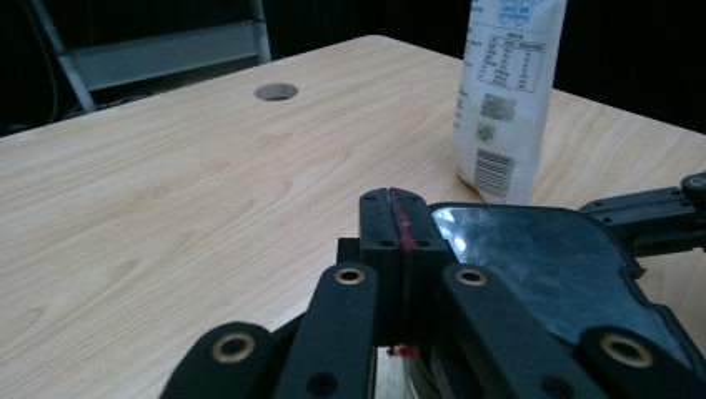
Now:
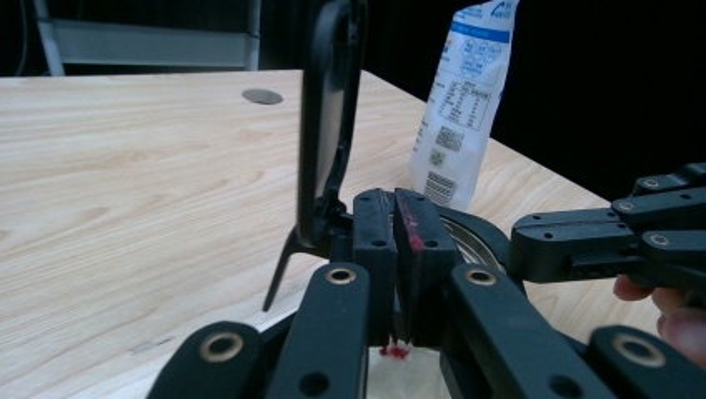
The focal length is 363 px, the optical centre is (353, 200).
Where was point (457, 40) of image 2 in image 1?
out of view
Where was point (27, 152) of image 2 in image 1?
[51, 211]
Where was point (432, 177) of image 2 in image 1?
[482, 155]
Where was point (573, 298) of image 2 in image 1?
[683, 272]
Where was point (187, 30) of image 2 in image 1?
[194, 31]
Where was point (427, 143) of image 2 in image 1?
[470, 117]
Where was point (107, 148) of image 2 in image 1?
[127, 189]
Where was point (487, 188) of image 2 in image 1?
[545, 148]
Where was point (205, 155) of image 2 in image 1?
[227, 175]
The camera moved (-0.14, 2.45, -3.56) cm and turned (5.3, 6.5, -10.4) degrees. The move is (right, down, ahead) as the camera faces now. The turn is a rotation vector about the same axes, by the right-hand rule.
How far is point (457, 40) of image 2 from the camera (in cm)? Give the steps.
Same point in image 1: out of view, so can't triangulate
Estimated depth: about 26.6 cm
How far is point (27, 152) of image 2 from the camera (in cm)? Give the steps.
Same point in image 1: (51, 211)
Lens distortion: small
Corrected for the turn = (51, 211) rotated by (-5.3, -6.5, 10.4) degrees = (-26, 183)
Parallax in x = -26 - 27 = -53 px
Pixels from centre = -26 - 353 = -379 px
Depth = (focal length * move right - pixels from centre * move ahead) / parallax = (363 * (-0.14) - (-379) * (-3.56)) / (-53) = (-50.82 - 1349.24) / (-53) = -1400.06 / (-53) = 26.4 cm
